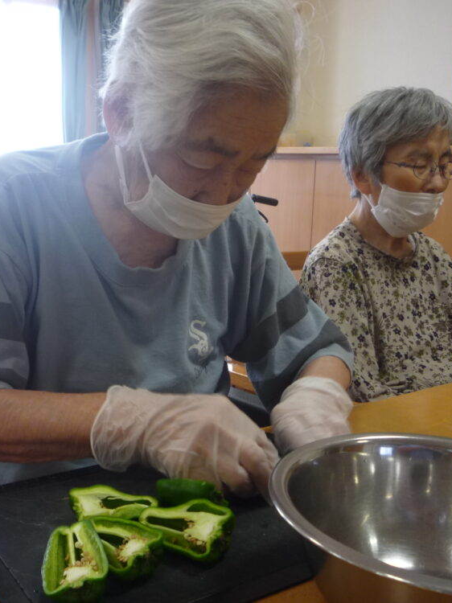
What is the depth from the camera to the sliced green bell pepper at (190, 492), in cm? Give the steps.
Edges: (156, 495), (223, 494)
Actual span across the line of sight ≈ 7.0 cm
Span in the image = √((223 - 156)² + (495 - 494)²) = 67 px
Focal length ≈ 680 px
Distance from the camera = focal length · actual span / span in the image = 680 · 7.0 / 67 = 71.0 cm
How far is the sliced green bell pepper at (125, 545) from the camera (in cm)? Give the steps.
Edges: (88, 519), (156, 566)
Actual span across the line of sight ≈ 7.4 cm
Span in the image = √((156 - 88)² + (566 - 519)²) = 83 px
Distance from the camera = focal length · actual span / span in the image = 680 · 7.4 / 83 = 60.6 cm
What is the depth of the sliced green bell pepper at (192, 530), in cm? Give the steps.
Edges: (142, 511), (229, 543)
Actual span across the line of sight ≈ 8.8 cm
Span in the image = √((229 - 142)² + (543 - 511)²) = 93 px
Distance from the camera = focal length · actual span / span in the image = 680 · 8.8 / 93 = 64.3 cm
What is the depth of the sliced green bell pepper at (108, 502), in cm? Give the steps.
Edges: (70, 502), (158, 502)
Actual span across the line of sight ≈ 9.2 cm
Span in the image = 158 - 70 = 88 px
Distance from the camera = focal length · actual span / span in the image = 680 · 9.2 / 88 = 71.1 cm
